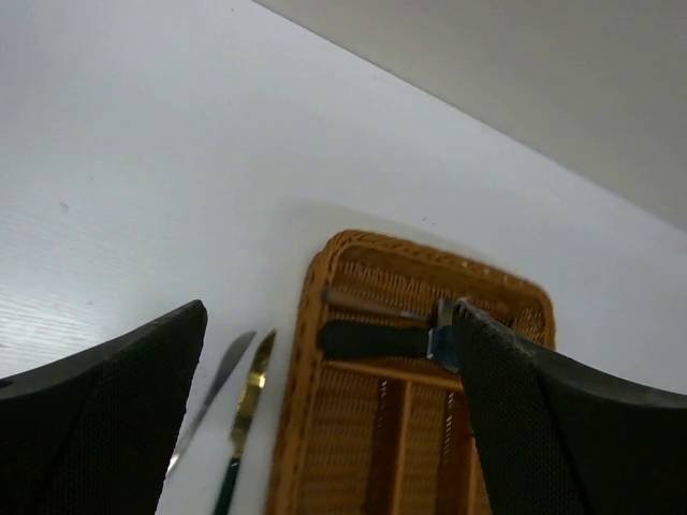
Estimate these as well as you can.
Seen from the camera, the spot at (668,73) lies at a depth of 43.3 cm.
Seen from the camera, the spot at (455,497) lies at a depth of 40.9 cm.
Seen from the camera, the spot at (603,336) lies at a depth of 60.7 cm.
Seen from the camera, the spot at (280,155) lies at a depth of 43.7 cm.
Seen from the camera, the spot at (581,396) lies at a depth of 6.9 cm.
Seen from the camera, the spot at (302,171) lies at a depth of 44.4 cm.
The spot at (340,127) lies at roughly 47.5 cm from the camera.
